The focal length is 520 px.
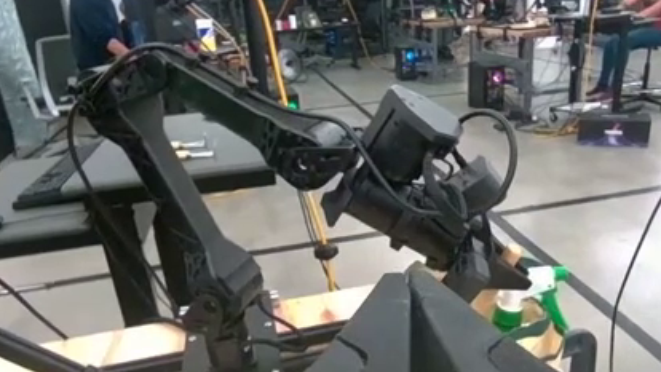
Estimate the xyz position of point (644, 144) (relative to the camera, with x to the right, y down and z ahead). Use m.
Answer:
(2.462, -0.326, 3.919)

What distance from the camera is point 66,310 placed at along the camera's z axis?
249.5 centimetres

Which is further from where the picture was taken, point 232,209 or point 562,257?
point 232,209

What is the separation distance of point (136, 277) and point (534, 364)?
1.148 meters

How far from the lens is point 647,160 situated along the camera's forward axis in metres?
3.650

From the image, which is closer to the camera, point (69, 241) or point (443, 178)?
point (443, 178)

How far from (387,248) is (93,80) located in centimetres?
233.1

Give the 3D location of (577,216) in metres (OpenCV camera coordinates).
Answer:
(1.436, 0.176, 2.919)

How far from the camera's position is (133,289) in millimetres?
1118

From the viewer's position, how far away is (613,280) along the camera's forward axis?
2281 millimetres

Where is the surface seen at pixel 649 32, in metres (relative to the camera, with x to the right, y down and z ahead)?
(2.707, -1.301, 4.271)

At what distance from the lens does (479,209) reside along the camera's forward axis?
1.580 feet

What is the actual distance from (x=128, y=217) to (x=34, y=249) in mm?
183

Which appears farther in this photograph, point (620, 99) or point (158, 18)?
point (620, 99)

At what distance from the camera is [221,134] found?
130.9 cm

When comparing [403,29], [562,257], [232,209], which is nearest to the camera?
[562,257]

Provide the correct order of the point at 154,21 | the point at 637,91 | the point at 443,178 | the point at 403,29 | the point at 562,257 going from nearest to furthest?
the point at 443,178 < the point at 154,21 < the point at 562,257 < the point at 637,91 < the point at 403,29

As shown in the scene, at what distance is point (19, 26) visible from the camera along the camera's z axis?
4371 mm

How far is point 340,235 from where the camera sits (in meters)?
2.990

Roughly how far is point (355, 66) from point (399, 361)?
670.1 cm

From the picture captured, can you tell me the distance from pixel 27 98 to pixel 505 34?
4.281 meters

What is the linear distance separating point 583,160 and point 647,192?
2.267 ft

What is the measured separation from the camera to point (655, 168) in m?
3.472
